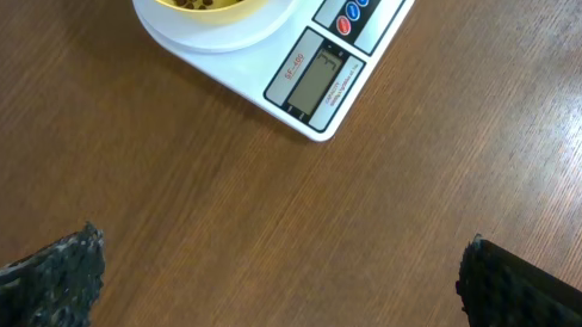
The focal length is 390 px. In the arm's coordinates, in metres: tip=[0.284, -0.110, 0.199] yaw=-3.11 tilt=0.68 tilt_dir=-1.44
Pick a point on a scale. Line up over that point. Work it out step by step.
Scale: at (347, 47)
Where the gripper would land: (307, 222)
Error right in the image ≈ 0.032 m
Error up in the image ≈ 0.136 m
Image right, in the arm's axes = (cos(yaw), sin(yaw)) = (cos(-3.11), sin(-3.11)) = (-1.000, -0.032)
Image up, in the arm's axes = (-sin(yaw), cos(yaw)) = (0.032, -1.000)
Move = error right · image right + error up · image up = 0.032 · (-1.000, -0.032) + 0.136 · (0.032, -1.000) = (-0.028, -0.137) m
New position = tip + move = (0.284, -0.110) + (-0.028, -0.137) = (0.256, -0.247) m
Length of the move = √((-0.028)² + (-0.137)²) = 0.140 m
Lined up before the move (within 0.02 m)? 0.140 ≥ 0.02, so no
